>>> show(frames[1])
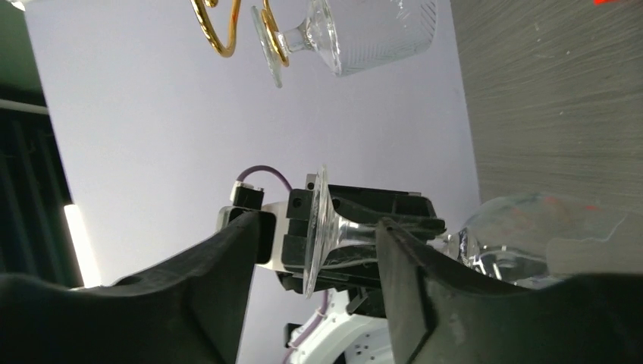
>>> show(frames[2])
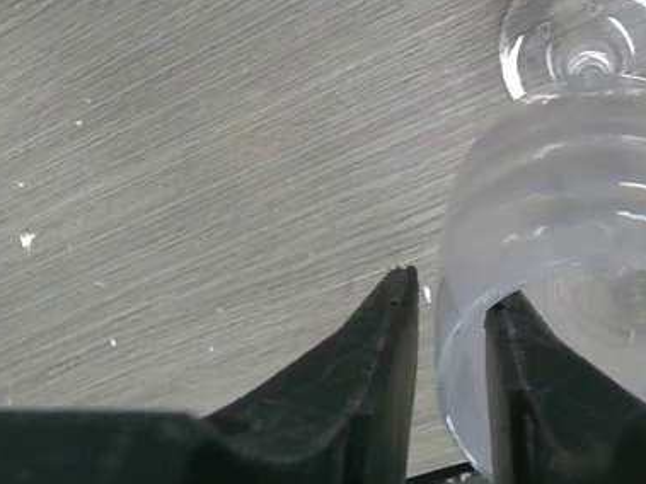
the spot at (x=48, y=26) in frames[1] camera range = 747 mm.
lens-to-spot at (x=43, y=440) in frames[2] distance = 37 mm.
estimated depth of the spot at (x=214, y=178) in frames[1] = 781 mm.
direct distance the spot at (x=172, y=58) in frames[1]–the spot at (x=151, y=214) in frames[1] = 372 mm.
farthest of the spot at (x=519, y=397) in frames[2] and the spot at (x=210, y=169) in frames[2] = The spot at (x=210, y=169) in frames[2].
